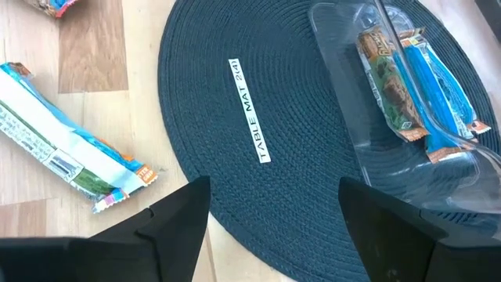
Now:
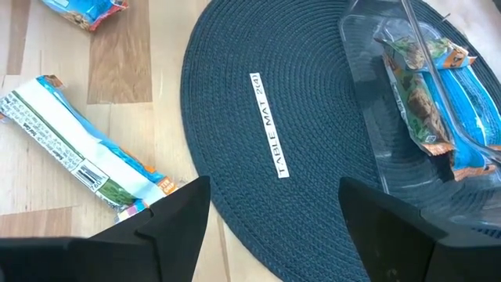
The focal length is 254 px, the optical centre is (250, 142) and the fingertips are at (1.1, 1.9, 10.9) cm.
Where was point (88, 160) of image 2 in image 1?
[60, 150]
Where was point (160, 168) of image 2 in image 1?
[138, 156]
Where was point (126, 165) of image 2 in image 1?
[102, 154]
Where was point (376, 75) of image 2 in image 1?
[350, 61]
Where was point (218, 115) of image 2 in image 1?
[197, 102]
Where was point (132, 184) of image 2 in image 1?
[109, 173]
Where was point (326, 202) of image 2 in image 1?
[308, 185]
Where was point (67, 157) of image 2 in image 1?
[38, 148]
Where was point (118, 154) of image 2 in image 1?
[93, 143]
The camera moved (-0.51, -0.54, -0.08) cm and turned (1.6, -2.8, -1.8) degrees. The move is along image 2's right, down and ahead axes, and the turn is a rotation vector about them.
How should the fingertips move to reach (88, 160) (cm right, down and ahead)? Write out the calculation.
Same point in image 1: (60, 150)
Lens distortion: small
Corrected for the turn = (60, 150) rotated by (-1.6, 2.8, 1.8) degrees = (78, 151)
Disparity in x = 78 - 88 = -10 px
Pixels from centre = 78 - 250 = -172 px
Depth = (focal length * move right - pixels from centre * move ahead) / disparity = (254 * (-0.51) - (-172) * (-0.08)) / (-10) = (-129.54 - 13.76) / (-10) = -143.3 / (-10) = 14.3 cm
Right of the camera = (x - centre x) * depth / focal length = (88 - 250) * 14.3 / 254 = -9.1 cm
Down from the camera = (y - centre y) * depth / focal length = (160 - 142) * 14.3 / 254 = 1.0 cm
Offset = (right, down, depth) - fingertips = (-9.1, 1.0, 14.3) - (1.1, 1.9, 10.9) = (-10.2, -0.9, 3.4) cm
Would the fingertips close on that exact spot? no
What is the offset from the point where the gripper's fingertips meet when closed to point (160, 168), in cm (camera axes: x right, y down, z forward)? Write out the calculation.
Same point in image 1: (138, 156)
Lens distortion: small
Corrected for the turn = (138, 156) rotated by (-1.6, 2.8, 1.8) degrees = (152, 160)
Disparity in x = 152 - 160 = -8 px, too small to triangulate
Depth: about 17.7 cm
Right of the camera = (x - centre x) * depth / focal length = (160 - 250) * 17.7 / 254 = -6.3 cm
Down from the camera = (y - centre y) * depth / focal length = (168 - 142) * 17.7 / 254 = 1.8 cm
Offset = (right, down, depth) - fingertips = (-6.3, 1.8, 17.7) - (1.1, 1.9, 10.9) = (-7.4, -0.1, 6.8) cm
Would the fingertips close on that exact spot? no
